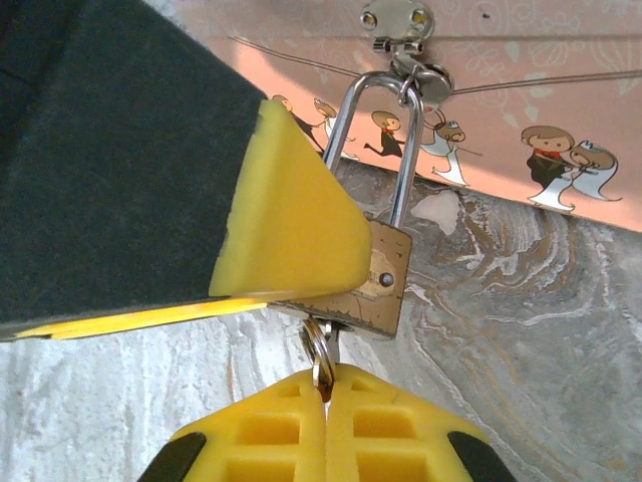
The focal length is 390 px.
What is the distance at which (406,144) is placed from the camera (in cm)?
11.0

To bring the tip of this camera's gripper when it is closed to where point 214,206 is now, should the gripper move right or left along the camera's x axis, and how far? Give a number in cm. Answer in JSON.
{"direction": "left", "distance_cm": 1.7}

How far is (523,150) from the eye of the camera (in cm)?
12.1

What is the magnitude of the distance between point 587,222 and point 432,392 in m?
0.079

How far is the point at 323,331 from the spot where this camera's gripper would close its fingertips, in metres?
0.016

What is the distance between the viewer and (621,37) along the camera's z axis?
0.079 metres

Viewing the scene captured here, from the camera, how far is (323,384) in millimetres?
83

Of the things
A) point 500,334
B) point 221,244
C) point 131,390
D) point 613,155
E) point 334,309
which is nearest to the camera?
point 221,244

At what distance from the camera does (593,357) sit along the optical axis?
114mm

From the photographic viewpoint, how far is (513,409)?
11.7 cm

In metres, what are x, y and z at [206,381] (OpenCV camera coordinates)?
(-0.051, 0.061, 0.171)

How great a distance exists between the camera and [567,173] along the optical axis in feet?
0.387

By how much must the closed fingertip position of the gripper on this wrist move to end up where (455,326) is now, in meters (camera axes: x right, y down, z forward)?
(0.045, -0.006, 0.043)

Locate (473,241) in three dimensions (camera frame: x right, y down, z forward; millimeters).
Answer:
(58, 0, 149)

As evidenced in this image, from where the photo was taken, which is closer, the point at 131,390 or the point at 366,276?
the point at 366,276

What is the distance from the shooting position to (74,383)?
20.8 centimetres

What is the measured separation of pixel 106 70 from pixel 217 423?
5.7 cm

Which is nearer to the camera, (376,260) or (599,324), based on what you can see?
(376,260)

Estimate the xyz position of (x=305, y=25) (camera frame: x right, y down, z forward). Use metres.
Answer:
(-0.006, -0.071, 0.127)

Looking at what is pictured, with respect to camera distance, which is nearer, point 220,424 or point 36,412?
point 220,424

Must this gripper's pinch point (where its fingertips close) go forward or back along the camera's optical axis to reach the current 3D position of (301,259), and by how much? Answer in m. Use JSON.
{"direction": "back", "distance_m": 0.025}

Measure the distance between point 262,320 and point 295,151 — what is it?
0.120 m

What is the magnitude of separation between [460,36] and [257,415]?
99 millimetres

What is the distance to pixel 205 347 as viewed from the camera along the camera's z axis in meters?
0.181

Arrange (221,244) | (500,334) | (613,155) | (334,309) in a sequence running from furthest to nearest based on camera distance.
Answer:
(500,334) → (613,155) → (334,309) → (221,244)

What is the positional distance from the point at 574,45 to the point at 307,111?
4.27 inches

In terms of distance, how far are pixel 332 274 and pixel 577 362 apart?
89mm
